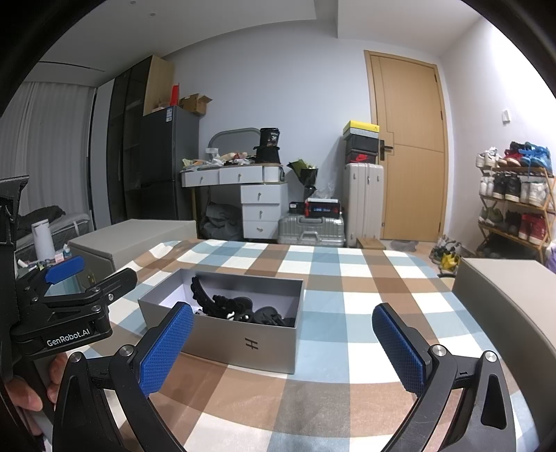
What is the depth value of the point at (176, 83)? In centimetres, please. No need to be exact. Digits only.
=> 194
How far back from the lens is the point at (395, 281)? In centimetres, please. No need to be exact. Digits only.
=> 37
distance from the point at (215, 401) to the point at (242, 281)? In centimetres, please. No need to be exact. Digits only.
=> 16
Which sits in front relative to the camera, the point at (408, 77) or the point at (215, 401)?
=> point at (215, 401)
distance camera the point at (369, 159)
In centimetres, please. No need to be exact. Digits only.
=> 156
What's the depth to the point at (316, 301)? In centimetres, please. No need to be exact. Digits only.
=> 32
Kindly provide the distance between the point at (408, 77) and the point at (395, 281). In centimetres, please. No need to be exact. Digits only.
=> 246
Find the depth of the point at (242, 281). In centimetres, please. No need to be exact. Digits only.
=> 27
